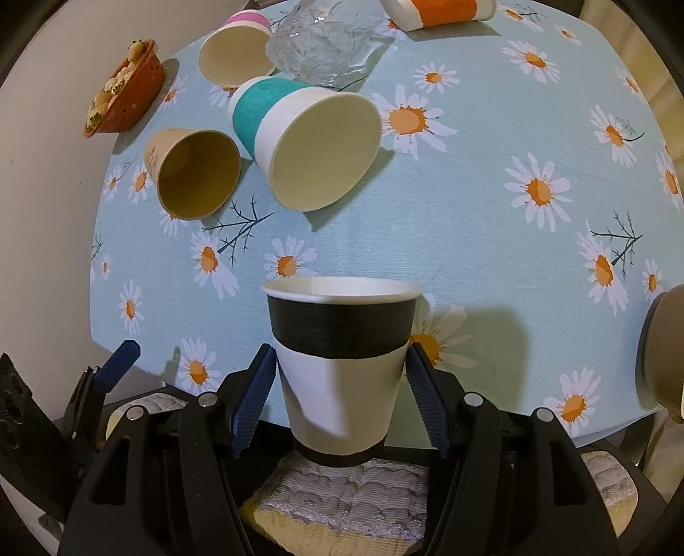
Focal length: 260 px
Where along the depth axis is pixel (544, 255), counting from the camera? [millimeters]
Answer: 128 millimeters
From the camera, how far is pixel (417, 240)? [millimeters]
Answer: 152 millimeters
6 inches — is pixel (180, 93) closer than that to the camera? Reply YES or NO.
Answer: NO
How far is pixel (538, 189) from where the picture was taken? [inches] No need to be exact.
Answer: 5 inches
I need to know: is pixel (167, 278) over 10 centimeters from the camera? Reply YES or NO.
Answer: YES
